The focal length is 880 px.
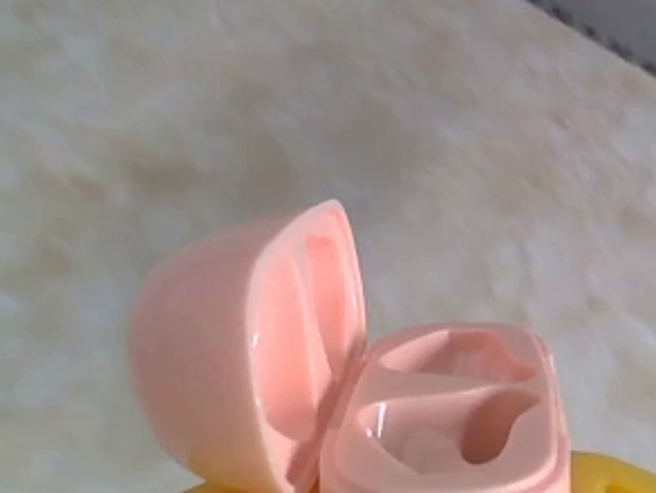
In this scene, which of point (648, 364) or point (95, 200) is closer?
point (95, 200)

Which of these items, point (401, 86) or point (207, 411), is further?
point (401, 86)

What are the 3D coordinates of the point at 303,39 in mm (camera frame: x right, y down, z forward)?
(-15, -130, 552)

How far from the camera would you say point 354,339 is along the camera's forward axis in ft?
0.316

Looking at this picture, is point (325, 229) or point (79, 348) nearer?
point (325, 229)

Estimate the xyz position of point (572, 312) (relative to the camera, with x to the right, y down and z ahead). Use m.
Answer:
(0.133, 0.036, 0.472)

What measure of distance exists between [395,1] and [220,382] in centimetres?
57.0

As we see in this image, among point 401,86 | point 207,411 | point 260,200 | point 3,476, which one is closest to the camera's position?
point 207,411

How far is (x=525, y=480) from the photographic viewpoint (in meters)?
0.064

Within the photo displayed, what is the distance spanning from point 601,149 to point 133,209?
30.6 centimetres

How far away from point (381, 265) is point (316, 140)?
90mm

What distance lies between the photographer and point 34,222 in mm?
418

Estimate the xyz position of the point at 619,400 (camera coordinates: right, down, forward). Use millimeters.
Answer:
(149, 79, 443)

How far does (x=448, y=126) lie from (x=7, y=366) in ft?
0.944

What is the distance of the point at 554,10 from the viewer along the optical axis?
725 millimetres

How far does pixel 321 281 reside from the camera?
0.301 feet

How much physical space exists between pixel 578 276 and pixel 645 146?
14.8 cm

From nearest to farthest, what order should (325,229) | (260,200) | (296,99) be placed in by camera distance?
(325,229), (260,200), (296,99)

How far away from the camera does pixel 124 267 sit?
416 mm

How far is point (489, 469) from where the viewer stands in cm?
6.7

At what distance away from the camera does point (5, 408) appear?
36.3 cm

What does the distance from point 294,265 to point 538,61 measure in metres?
0.564

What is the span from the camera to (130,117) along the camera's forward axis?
18.62 inches
